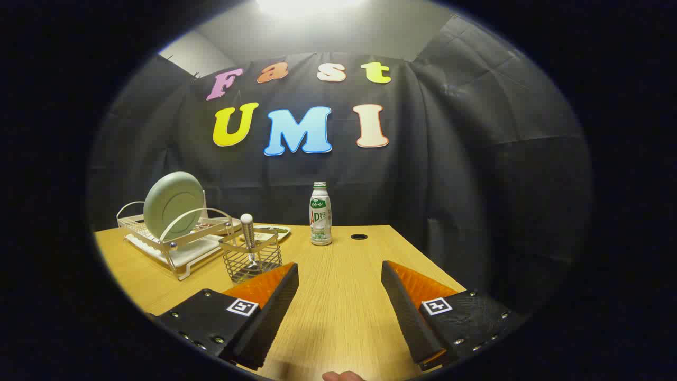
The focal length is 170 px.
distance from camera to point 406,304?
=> roughly 7.9 cm
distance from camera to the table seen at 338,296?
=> roughly 22.8 cm
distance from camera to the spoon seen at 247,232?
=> roughly 18.6 cm
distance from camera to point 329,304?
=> roughly 20.5 cm
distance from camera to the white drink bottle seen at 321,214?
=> roughly 47.7 cm
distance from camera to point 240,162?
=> roughly 77.6 cm
